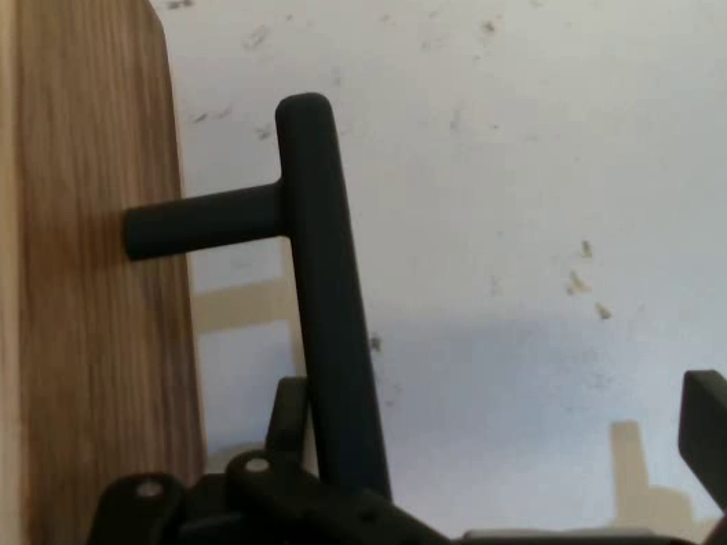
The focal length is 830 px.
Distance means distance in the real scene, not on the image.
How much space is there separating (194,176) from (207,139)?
0.014 m

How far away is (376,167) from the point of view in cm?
27.6

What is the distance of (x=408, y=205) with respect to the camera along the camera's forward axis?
0.886ft

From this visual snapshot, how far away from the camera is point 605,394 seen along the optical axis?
244mm

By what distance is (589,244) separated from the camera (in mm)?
258

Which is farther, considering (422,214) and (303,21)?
(303,21)

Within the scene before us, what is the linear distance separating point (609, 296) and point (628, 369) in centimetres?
2.2

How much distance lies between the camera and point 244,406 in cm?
25.8

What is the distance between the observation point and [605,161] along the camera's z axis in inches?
10.43

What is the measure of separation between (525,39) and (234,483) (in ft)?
0.669

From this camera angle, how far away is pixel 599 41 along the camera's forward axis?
27.7 cm

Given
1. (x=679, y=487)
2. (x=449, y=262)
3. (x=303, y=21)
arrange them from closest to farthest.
(x=679, y=487) → (x=449, y=262) → (x=303, y=21)

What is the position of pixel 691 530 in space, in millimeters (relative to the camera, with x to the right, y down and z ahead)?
(88, 70, 231)

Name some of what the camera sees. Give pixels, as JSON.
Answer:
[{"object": "handle bar", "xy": [324, 281]}]

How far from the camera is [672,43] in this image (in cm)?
27.4

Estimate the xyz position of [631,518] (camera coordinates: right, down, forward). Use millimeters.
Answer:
(73, 67, 234)

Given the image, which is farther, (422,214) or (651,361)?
(422,214)

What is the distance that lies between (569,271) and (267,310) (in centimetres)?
9.5
